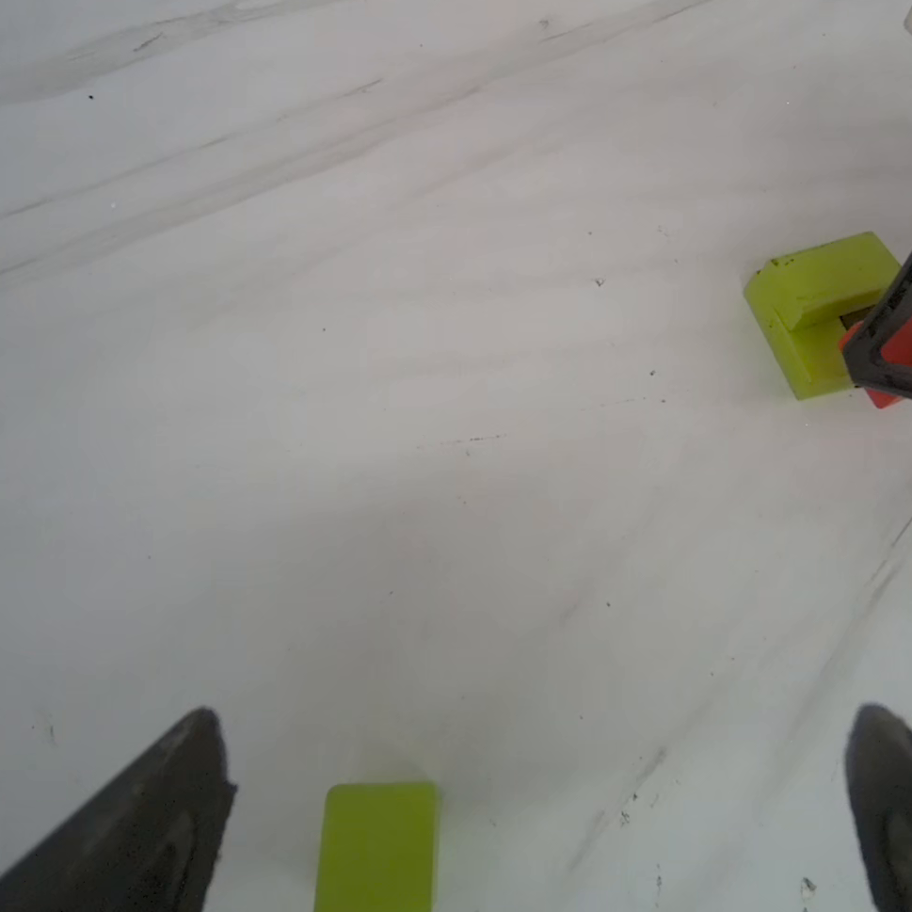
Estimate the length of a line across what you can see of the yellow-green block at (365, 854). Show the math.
Real size ≈ 3.0 cm
Endpoints: (320, 852), (435, 859)
Size in the image = sqrt((435 - 320)^2 + (859 - 852)^2) = 115 px
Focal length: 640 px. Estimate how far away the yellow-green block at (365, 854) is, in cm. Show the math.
Depth = focal length * real size / size in the image = 640 * 3.0 / 115 = 16.7 cm
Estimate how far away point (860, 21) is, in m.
0.451
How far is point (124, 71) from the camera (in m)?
0.356
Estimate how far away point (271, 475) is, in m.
0.248
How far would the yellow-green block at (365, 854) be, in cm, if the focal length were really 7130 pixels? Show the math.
Depth = focal length * real size / size in the image = 7130 * 3.0 / 115 = 186.0 cm
